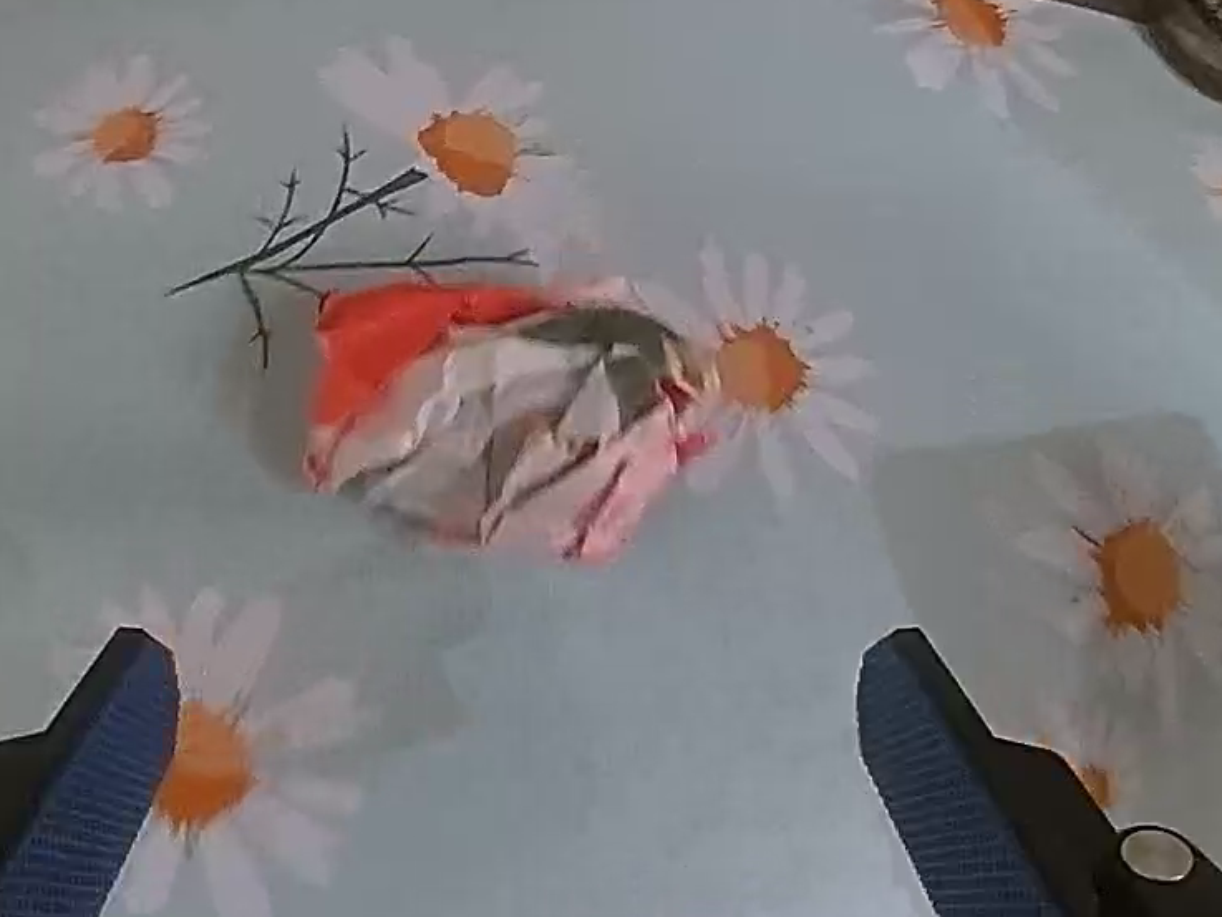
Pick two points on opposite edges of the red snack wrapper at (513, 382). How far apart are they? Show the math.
True size ≈ 4.1 cm
Endpoints: (496, 546), (524, 288)
Apparent size = sqrt((524 - 496)^2 + (546 - 288)^2) = 260 px
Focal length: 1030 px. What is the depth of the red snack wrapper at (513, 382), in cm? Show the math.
Distance = focal length * true size / apparent size = 1030 * 4.1 / 260 = 16.2 cm
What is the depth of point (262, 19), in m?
0.221
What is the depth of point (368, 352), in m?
0.163
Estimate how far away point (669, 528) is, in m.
0.192
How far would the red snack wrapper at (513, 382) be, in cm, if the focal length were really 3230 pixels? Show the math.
Distance = focal length * true size / apparent size = 3230 * 4.1 / 260 = 50.9 cm
